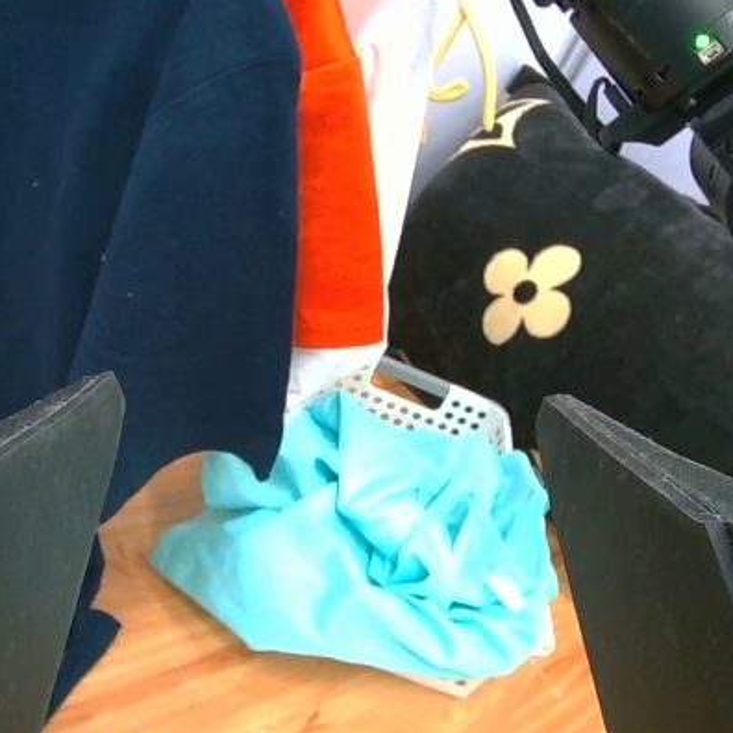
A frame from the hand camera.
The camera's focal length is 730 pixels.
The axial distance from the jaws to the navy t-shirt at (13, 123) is 19.4 cm.
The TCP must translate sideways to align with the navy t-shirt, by 14.9 cm to the left.
